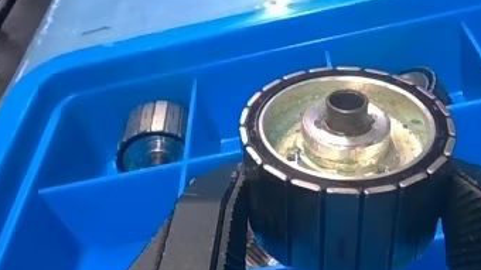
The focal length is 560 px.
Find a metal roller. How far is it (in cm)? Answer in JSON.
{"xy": [348, 146], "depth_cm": 9.0}
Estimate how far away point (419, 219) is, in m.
0.090
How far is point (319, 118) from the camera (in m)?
0.097
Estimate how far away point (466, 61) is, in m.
0.217
